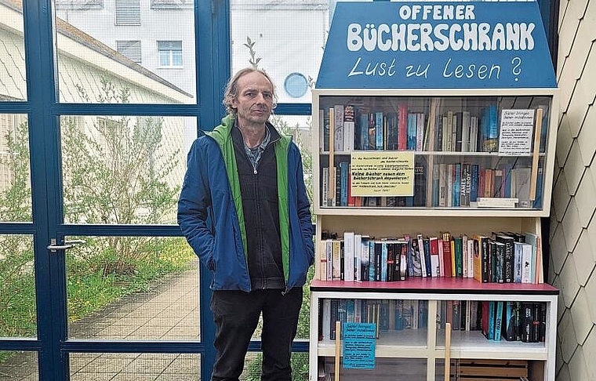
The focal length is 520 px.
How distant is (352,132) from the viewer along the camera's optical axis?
7.89 ft

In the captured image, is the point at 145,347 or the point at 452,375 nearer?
the point at 452,375

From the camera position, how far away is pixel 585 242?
2.23m

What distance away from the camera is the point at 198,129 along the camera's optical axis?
2686 mm

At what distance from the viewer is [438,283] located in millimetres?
2346

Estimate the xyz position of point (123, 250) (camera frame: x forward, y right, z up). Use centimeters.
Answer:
(274, -92, -32)

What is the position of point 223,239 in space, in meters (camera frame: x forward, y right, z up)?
(2.05, -0.29, -0.19)

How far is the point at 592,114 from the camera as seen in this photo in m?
2.17

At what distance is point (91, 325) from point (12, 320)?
16.4 inches

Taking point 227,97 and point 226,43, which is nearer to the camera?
point 227,97

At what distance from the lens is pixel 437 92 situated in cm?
229

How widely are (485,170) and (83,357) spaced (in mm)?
2294

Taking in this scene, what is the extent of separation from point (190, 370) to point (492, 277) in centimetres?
164

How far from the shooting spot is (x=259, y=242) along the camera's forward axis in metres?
2.12

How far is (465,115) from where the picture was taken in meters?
2.39

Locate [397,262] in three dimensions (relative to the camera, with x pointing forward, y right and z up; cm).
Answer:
(240, 46, -33)

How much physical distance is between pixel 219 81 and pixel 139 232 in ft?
2.92

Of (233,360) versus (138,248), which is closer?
(233,360)

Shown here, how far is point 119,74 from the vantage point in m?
2.65

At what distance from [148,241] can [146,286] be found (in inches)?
9.5

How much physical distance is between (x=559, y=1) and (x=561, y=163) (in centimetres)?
82
